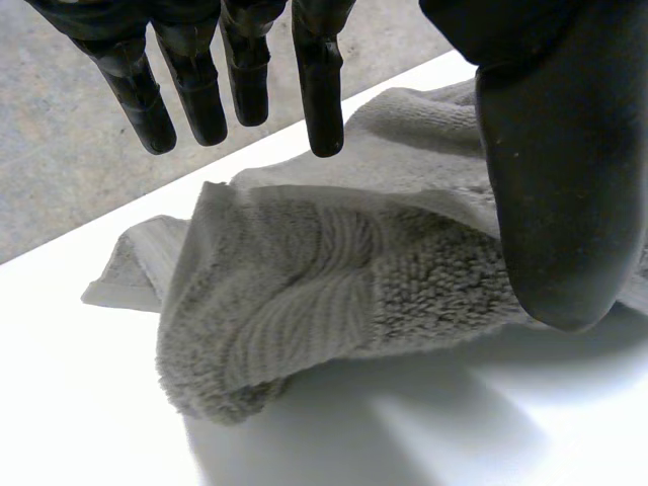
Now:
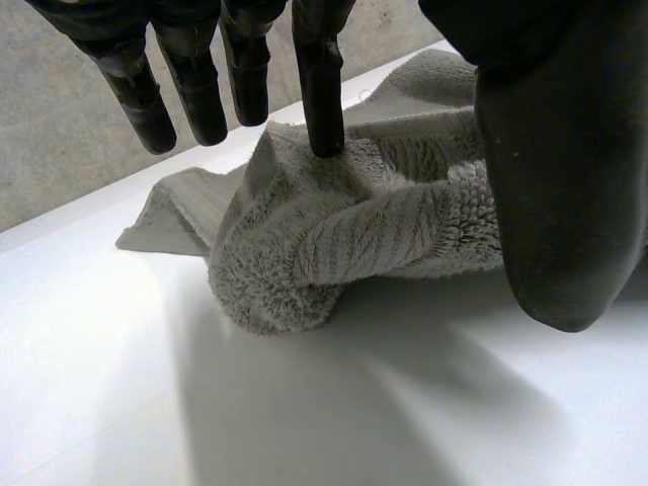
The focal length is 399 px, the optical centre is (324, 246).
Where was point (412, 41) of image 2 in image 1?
[381, 72]
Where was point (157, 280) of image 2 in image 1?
[120, 340]
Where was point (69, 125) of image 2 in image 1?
[38, 168]
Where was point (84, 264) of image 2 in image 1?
[48, 320]
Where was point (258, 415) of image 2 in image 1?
out of view
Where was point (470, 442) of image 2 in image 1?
out of view
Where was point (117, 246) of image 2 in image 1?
[83, 300]
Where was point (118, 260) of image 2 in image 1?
[83, 316]
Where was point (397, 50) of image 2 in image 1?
[366, 81]
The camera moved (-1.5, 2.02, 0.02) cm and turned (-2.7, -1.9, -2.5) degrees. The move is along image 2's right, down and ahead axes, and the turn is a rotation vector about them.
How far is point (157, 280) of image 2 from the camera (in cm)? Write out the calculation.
Same point in image 1: (120, 340)
Lens distortion: small
With the camera's turn undone = (120, 340) rotated by (2.7, 1.9, 2.5) degrees = (135, 311)
Disparity in y = 311 - 280 = 31 px
Pixels from centre = 311 - 246 = 65 px
Depth = (focal length · move down - pixels from centre · move ahead) / disparity = (399 · 2.02 - 65 · 0.02) / 31 = (805.98 - 1.3) / 31 = 804.68 / 31 = 26.0 cm
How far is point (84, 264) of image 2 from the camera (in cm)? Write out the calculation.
Same point in image 1: (48, 320)
Lens distortion: small
With the camera's turn undone = (48, 320) rotated by (2.7, 1.9, 2.5) degrees = (66, 288)
Disparity in y = 288 - 264 = 24 px
Pixels from centre = 288 - 246 = 42 px
Depth = (focal length · move down - pixels from centre · move ahead) / disparity = (399 · 2.02 - 42 · 0.02) / 24 = (805.98 - 0.84) / 24 = 805.14 / 24 = 33.5 cm
